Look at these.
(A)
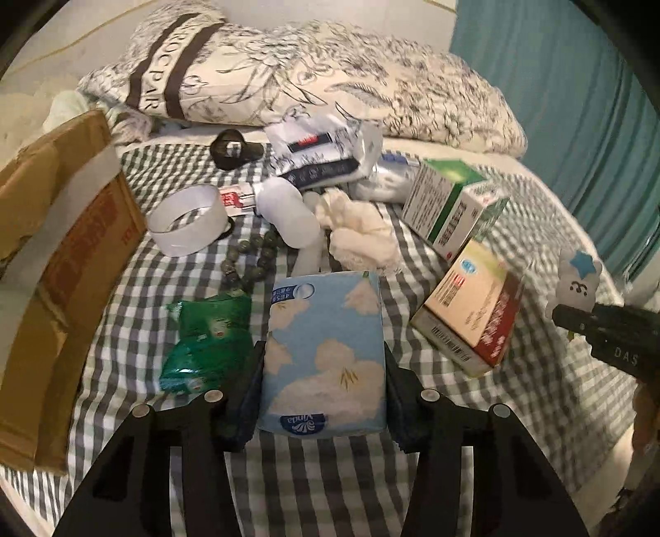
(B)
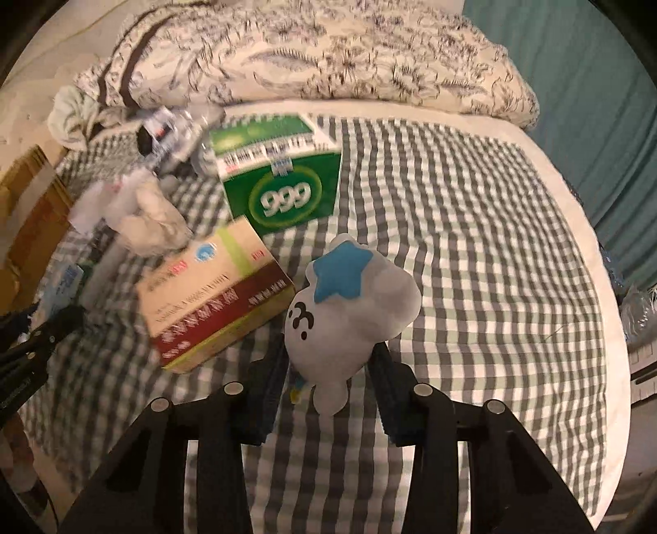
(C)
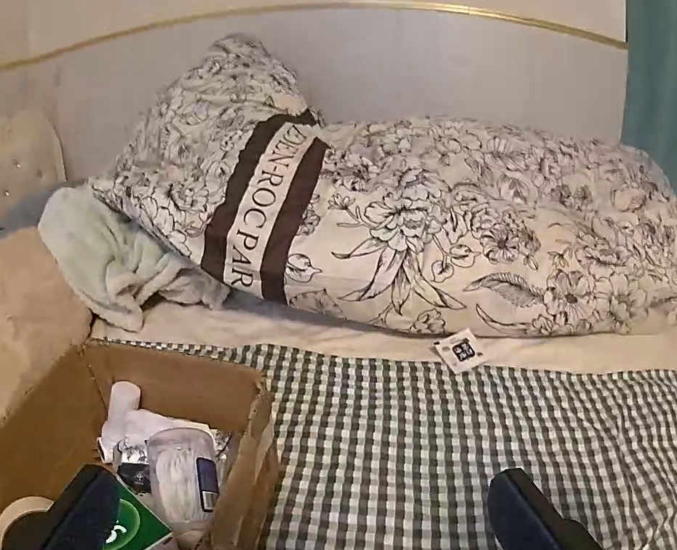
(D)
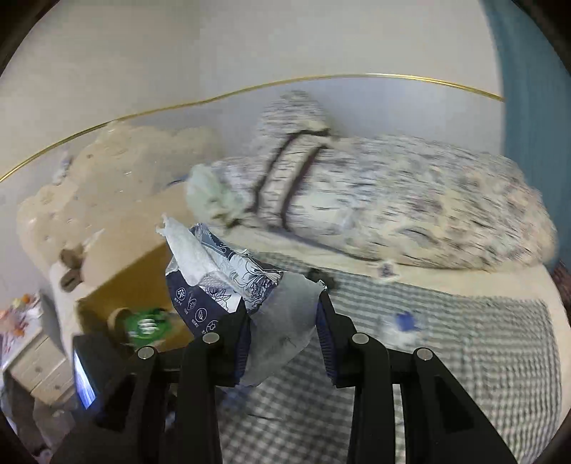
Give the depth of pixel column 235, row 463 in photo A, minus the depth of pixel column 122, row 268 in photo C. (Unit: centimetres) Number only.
-58.2
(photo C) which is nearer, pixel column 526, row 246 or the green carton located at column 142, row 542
green carton located at column 142, row 542
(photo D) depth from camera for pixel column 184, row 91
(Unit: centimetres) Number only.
130.3
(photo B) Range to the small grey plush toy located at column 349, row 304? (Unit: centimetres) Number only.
9.6
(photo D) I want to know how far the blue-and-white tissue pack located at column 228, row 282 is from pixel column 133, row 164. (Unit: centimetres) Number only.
138.6
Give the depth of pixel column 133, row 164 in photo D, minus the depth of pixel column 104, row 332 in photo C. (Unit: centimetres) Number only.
36.9
